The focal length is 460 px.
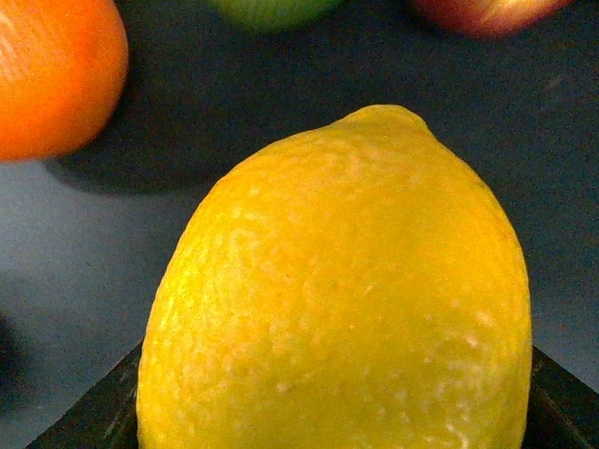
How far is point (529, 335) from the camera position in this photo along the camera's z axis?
7.3cm

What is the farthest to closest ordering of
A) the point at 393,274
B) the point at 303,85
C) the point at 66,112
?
the point at 303,85 → the point at 66,112 → the point at 393,274

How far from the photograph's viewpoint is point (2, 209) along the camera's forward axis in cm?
22.8

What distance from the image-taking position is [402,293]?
0.062 metres

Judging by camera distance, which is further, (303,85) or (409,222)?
(303,85)

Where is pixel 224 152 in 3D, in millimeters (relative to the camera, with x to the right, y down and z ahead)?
(-36, -35, 218)

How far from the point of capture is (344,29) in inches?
8.79

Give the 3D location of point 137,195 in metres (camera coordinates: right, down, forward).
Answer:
(-0.079, -0.014, 0.219)

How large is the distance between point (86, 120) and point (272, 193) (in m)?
0.163

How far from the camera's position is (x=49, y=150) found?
0.194 meters

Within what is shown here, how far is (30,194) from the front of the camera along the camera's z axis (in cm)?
22.8

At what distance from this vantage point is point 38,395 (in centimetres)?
20.5

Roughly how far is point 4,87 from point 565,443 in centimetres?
19.3

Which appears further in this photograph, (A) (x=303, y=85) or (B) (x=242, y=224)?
(A) (x=303, y=85)

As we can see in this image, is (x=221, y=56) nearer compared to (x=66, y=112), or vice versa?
(x=66, y=112)

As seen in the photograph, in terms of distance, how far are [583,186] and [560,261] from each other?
34 millimetres

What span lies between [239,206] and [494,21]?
156 mm

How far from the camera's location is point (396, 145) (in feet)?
0.235

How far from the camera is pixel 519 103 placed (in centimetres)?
20.7

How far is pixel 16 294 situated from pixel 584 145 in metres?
0.272

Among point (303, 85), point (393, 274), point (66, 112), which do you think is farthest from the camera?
point (303, 85)

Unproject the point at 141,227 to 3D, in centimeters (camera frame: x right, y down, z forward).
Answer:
(-7.6, 0.2, 21.6)

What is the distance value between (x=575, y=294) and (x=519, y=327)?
14.3cm
